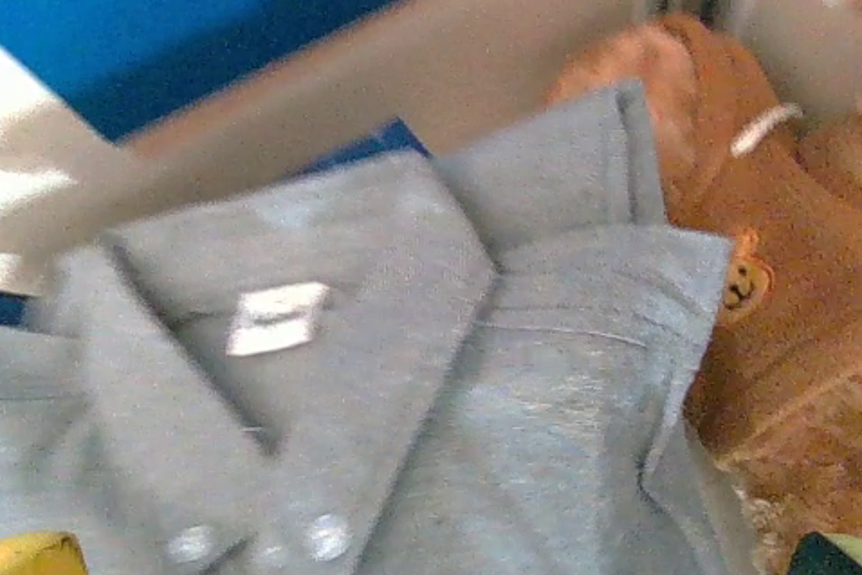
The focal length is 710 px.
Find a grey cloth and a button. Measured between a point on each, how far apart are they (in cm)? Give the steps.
Grey cloth: at (410, 529), depth ≈ 18.9 cm
Button: at (330, 538), depth ≈ 18.6 cm
Gap in the image plane ≈ 2.1 cm
Depth gap = 18.9 - 18.6 = 0.3 cm
Straight-line distance = √(gap in the image plane² + depth gap²) = √(2.1² + 0.3²) = 2.1 cm
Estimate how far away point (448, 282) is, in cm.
19.0
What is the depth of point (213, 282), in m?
0.245
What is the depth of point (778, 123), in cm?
28.6
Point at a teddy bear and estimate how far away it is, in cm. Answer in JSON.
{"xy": [852, 390], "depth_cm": 25.3}
